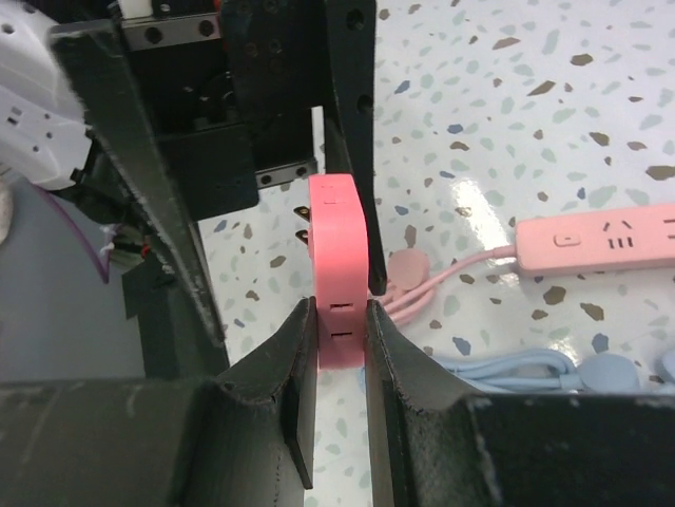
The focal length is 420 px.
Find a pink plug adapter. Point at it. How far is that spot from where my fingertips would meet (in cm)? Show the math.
Where the fingertips would meet: pixel (341, 310), depth ≈ 14.9 cm
Pink plug adapter: pixel (338, 238), depth ≈ 12.4 cm
Ahead = object depth - fingertip depth = 12.4 - 14.9 = -2.5 cm
Right of the fingertips ≈ -0.1 cm
Down from the fingertips ≈ -2.4 cm
Distance = √(ahead² + right² + down²) = √((-2.5)² + (-0.1)² + (-2.4)²) = 3.5 cm
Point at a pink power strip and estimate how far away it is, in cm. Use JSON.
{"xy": [601, 238], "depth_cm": 31.8}
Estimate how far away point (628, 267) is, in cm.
32.1
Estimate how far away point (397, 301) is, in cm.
36.8
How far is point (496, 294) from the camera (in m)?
0.369
